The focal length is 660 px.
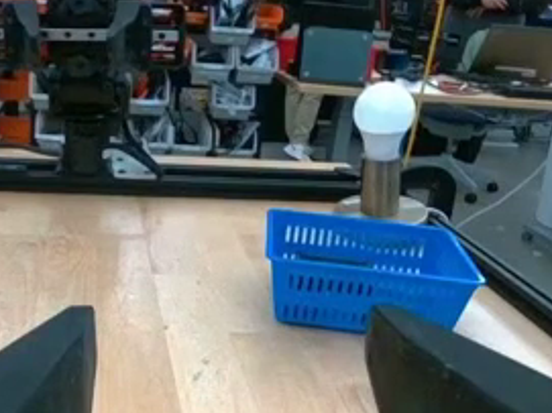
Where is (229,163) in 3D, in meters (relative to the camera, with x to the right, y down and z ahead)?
(-0.064, -0.055, 0.862)

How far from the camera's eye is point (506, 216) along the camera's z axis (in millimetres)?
3720

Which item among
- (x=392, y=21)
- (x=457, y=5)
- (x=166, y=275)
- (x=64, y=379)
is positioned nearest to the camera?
(x=64, y=379)

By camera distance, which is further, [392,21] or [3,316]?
[392,21]

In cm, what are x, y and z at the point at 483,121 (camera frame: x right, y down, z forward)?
(79.0, -33.2, 276.1)

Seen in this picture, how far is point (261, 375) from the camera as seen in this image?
1.394 ft

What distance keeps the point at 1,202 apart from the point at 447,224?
18.32 inches

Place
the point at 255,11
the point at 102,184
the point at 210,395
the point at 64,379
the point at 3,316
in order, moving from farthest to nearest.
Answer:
the point at 255,11, the point at 102,184, the point at 3,316, the point at 210,395, the point at 64,379

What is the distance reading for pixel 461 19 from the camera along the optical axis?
2.908 meters

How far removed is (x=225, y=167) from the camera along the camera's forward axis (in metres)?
0.834

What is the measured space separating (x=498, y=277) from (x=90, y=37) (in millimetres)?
419

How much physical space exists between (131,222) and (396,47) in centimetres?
273.8

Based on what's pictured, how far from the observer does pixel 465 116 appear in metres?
2.745

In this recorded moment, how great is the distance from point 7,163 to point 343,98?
6.298 ft

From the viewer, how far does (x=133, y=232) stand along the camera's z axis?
2.063 feet

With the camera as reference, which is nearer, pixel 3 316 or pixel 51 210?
pixel 3 316

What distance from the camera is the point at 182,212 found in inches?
27.72

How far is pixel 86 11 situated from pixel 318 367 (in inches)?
13.86

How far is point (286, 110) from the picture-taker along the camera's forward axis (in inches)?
99.87

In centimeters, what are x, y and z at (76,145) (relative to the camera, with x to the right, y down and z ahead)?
(-22.2, -6.8, 71.0)

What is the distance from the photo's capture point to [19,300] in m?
0.472

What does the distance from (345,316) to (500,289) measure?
192mm

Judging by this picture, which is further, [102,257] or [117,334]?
[102,257]
